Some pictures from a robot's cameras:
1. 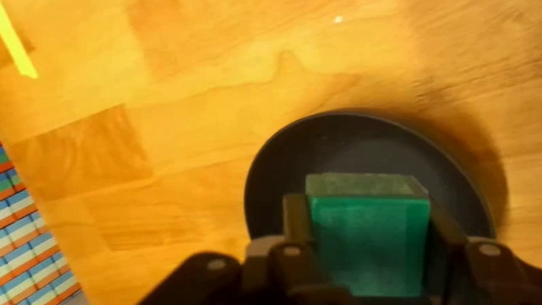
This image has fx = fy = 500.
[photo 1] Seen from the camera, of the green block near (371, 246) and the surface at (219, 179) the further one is the surface at (219, 179).
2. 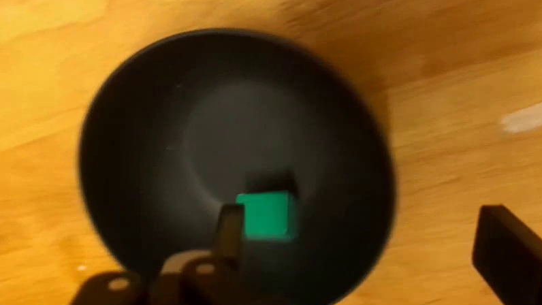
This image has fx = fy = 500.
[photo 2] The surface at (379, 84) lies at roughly 0.290 metres from the camera.
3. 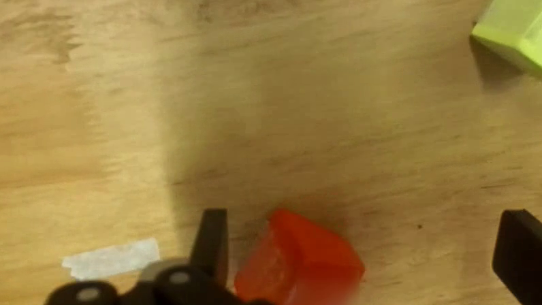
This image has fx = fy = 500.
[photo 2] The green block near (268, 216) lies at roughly 0.310 metres from the camera.
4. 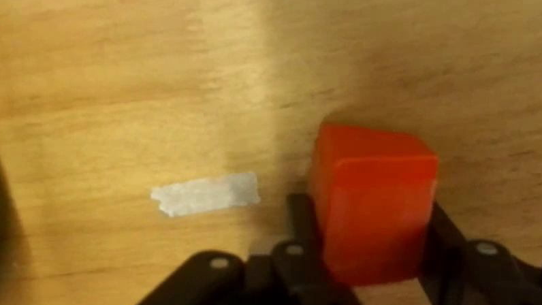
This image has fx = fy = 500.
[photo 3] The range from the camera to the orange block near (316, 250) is 0.170 metres.
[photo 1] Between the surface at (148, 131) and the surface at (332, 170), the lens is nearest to the surface at (332, 170).
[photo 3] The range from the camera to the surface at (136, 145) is 0.196 metres.
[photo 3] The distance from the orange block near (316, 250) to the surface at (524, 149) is 0.094 metres.
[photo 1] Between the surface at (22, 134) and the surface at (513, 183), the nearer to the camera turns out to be the surface at (513, 183).
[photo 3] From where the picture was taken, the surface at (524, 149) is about 0.195 metres away.
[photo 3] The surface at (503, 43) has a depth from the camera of 0.166 metres.
